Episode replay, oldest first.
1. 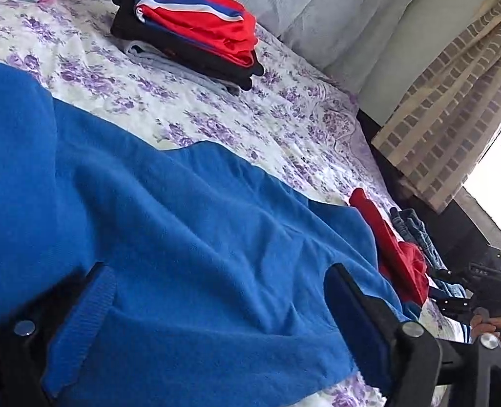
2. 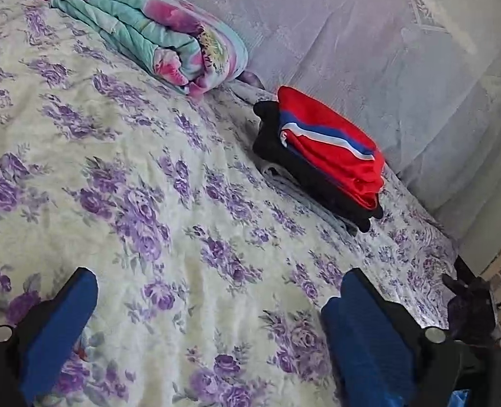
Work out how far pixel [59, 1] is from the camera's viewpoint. about 34.2 cm
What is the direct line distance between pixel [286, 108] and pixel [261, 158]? about 10.2 cm
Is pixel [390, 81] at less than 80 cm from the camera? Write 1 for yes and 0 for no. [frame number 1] 0
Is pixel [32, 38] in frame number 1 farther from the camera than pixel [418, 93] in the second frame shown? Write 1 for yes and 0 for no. 0
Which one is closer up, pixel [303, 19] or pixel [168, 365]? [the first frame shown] pixel [168, 365]
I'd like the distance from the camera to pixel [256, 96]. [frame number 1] about 70.0 cm
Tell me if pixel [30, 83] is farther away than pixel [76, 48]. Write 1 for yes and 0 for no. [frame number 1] 0
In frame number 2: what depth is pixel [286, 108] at about 48.8 cm
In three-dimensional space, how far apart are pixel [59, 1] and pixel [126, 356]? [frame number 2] about 54.0 cm
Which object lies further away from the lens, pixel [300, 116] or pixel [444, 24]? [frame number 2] pixel [444, 24]
